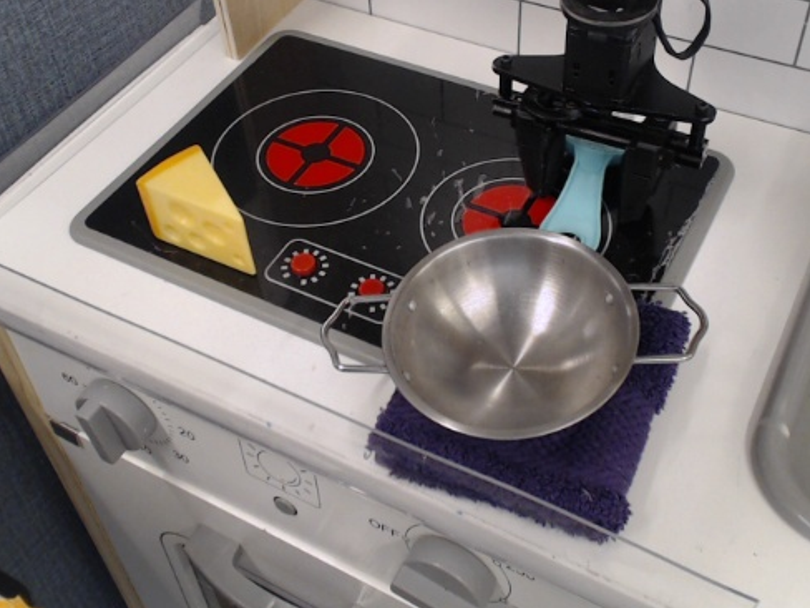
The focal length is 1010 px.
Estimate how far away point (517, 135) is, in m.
0.47
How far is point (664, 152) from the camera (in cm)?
44.3
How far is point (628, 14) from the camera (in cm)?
40.8
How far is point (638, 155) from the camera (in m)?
0.45
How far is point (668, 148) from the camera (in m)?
0.45
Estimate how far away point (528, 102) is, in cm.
46.8
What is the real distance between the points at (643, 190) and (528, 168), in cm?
5.7
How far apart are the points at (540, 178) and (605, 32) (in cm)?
9.8
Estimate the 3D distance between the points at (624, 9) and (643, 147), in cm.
6.7
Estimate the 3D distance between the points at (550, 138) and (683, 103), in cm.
7.2
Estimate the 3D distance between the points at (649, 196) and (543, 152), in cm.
5.5
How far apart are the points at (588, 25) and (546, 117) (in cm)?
6.6
